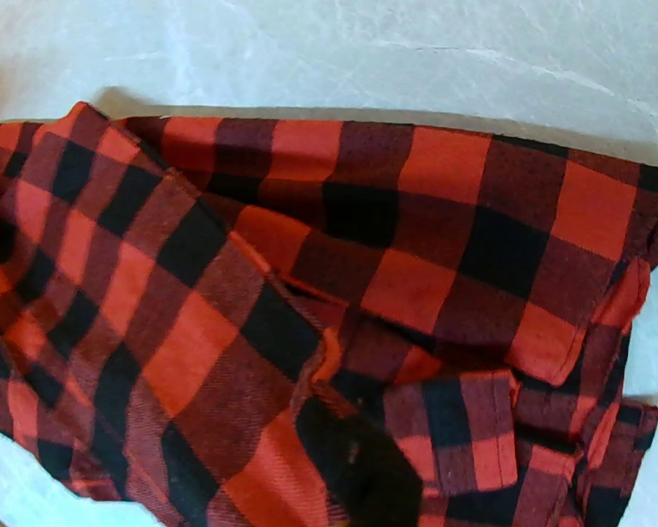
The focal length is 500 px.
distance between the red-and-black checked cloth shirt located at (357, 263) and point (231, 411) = 9.5cm
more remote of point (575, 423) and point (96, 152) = point (96, 152)
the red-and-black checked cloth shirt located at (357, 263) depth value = 24.7cm
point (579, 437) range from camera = 21.8cm
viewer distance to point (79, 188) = 29.7cm
